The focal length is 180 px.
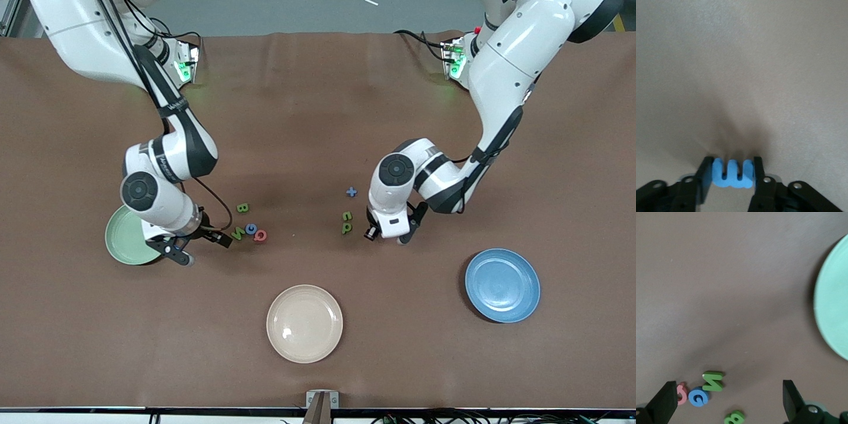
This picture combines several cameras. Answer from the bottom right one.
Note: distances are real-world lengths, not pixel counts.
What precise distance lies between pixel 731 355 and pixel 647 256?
7.49 inches

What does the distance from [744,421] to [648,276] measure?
279 mm

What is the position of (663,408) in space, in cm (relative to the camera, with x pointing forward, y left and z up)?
(12.3, 5.4, -6.1)

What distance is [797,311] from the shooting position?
26.2 cm

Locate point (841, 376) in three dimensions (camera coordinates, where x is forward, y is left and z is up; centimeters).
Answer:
(27.8, -15.2, -9.0)

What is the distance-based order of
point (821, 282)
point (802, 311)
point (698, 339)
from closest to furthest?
point (821, 282), point (802, 311), point (698, 339)

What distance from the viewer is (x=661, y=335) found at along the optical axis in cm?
28.5

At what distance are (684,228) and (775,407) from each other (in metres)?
0.305

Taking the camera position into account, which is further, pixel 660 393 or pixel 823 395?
pixel 823 395

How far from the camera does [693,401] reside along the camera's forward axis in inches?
11.76

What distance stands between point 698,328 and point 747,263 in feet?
0.394

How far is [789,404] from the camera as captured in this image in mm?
126

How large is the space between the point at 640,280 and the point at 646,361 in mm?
131

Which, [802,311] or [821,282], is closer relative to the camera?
[821,282]

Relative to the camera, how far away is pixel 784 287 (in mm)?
256

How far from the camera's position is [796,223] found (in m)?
0.238

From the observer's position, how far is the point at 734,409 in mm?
304

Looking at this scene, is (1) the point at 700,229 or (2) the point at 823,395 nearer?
(1) the point at 700,229

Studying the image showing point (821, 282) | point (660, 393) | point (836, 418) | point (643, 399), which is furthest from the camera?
point (643, 399)

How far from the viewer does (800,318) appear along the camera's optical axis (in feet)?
0.864

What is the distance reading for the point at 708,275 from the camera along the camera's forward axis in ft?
0.854

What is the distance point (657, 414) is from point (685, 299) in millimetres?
181

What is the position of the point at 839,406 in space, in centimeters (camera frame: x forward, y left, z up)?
(28.9, -15.6, -14.1)
